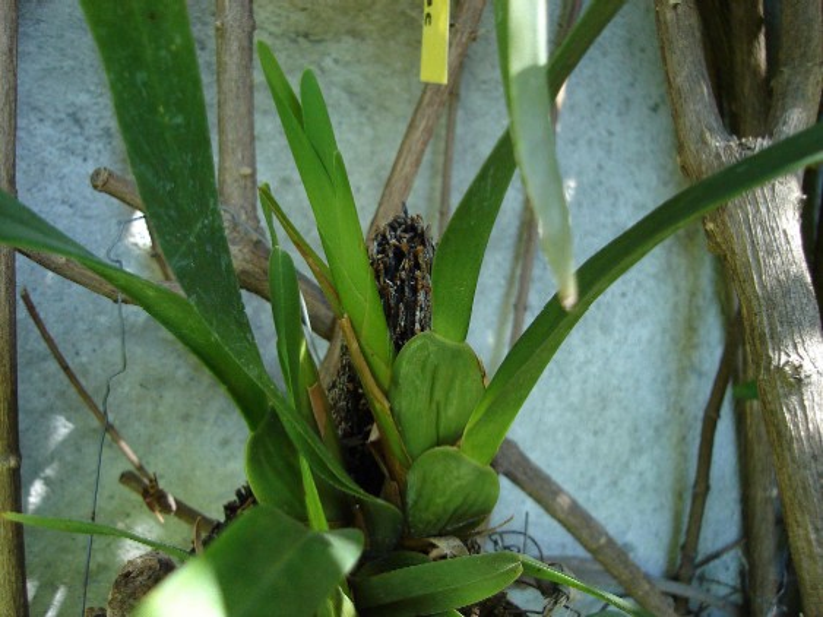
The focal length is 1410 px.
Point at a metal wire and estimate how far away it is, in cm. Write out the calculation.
Location: (104, 411)
Endpoints: (81, 616), (130, 218)
Size in the image = √((130 − 81)² + (616 − 218)²) = 401 px
Physical size ≈ 17.7 cm
Depth = focal length × physical size ÷ size in the image = 1410 × 17.7 ÷ 401 = 62.2 cm
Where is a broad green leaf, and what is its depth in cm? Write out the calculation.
Location: (334, 217)
Endpoints: (263, 44), (386, 389)
Size in the image = √((386 − 263)² + (389 − 44)²) = 366 px
Physical size ≈ 12.4 cm
Depth = focal length × physical size ÷ size in the image = 1410 × 12.4 ÷ 366 = 47.8 cm
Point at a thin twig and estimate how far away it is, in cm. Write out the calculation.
Location: (705, 465)
Endpoints: (679, 608), (734, 325)
Size in the image = √((734 − 679)² + (608 − 325)²) = 288 px
Physical size ≈ 16.1 cm
Depth = focal length × physical size ÷ size in the image = 1410 × 16.1 ÷ 288 = 78.8 cm
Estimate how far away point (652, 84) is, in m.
0.778
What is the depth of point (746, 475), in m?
0.819
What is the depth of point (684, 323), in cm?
79.4
